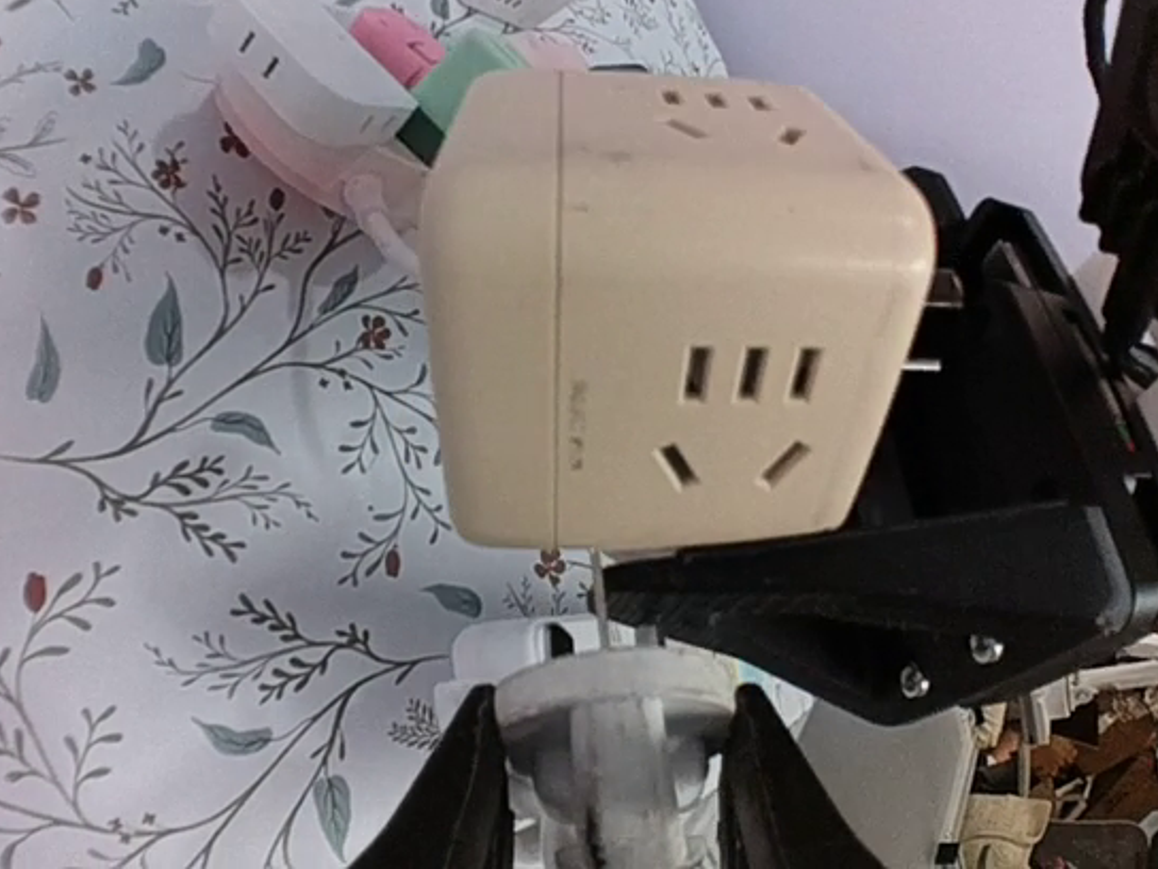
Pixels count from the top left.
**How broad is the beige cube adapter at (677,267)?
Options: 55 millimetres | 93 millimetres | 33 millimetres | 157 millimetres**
55 millimetres

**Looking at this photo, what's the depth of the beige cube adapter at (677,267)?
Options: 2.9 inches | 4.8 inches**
2.9 inches

